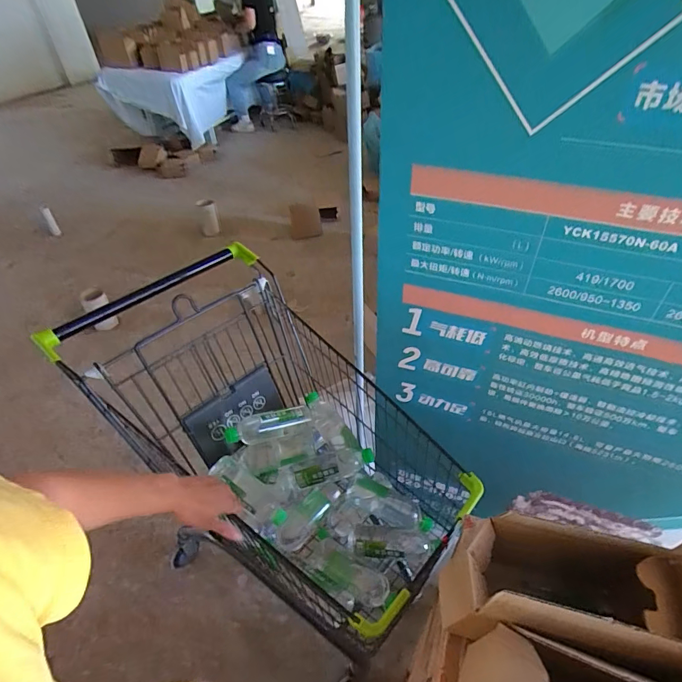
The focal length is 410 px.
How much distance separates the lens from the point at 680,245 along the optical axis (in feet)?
1.487

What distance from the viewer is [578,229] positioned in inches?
19.42

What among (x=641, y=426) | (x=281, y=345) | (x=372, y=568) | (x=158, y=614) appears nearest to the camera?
(x=641, y=426)

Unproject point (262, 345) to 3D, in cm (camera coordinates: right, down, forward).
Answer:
(-18.0, 1.3, 97.8)

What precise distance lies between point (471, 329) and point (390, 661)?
90.5cm

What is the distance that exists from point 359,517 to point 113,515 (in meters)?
0.548

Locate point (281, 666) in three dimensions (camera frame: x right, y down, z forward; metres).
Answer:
(-0.153, 0.850, 1.028)

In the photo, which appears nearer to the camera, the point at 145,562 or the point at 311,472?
the point at 311,472

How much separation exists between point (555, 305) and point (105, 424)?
173.1cm

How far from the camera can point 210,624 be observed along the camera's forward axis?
1106mm

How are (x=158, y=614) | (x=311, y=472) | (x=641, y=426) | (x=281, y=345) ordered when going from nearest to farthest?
(x=641, y=426) → (x=311, y=472) → (x=281, y=345) → (x=158, y=614)

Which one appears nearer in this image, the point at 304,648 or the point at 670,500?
the point at 670,500

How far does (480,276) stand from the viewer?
0.604m

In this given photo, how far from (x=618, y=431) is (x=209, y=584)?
3.777ft

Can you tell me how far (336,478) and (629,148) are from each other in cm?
73.1

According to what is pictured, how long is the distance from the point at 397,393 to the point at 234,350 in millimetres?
372

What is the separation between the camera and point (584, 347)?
598 millimetres

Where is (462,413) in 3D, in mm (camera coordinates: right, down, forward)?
(252, 152, 823)

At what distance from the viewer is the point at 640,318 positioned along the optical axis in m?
0.530

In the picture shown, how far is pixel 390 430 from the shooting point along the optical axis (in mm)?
822

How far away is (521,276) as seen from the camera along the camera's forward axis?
0.574 meters

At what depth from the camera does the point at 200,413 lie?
883 mm
